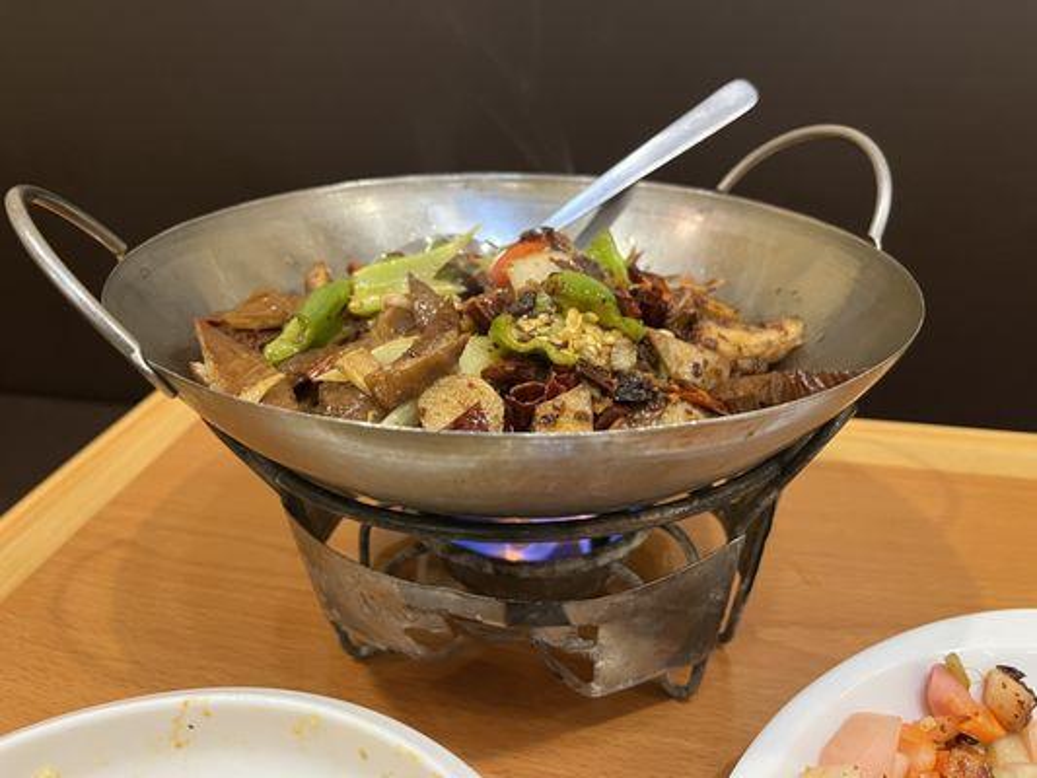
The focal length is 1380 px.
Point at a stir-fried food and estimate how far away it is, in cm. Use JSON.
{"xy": [500, 341], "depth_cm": 46.3}
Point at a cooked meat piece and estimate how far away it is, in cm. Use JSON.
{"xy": [775, 388], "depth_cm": 46.1}
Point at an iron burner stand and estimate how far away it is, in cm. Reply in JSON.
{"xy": [547, 601], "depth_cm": 43.5}
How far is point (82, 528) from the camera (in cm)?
57.2
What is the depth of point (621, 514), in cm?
42.7
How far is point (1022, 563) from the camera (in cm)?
54.3
